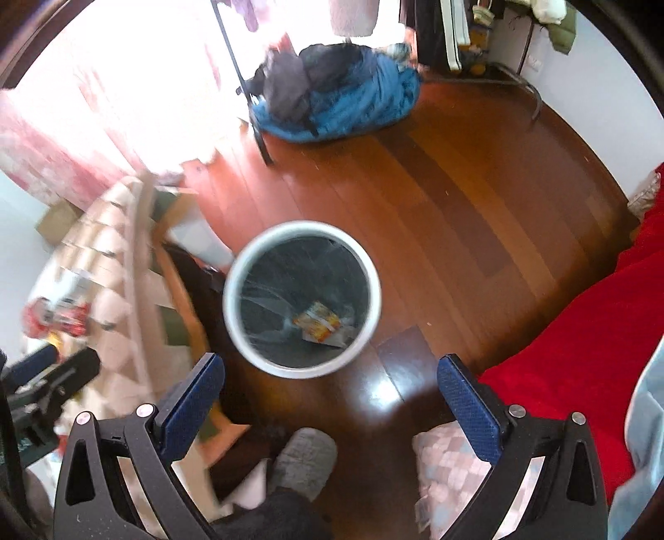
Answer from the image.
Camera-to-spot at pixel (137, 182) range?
around 37.8 centimetres

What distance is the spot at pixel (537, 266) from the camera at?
around 60.1 centimetres

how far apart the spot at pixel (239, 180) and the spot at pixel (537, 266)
around 105.2 centimetres

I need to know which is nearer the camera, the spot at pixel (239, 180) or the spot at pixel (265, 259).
the spot at pixel (265, 259)

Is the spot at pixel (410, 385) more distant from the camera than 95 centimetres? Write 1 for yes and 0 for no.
0

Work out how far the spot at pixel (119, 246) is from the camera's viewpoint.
around 30.4 centimetres

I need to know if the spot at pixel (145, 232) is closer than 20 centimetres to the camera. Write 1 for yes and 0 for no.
0

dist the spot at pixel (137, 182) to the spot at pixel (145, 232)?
around 11.8 centimetres

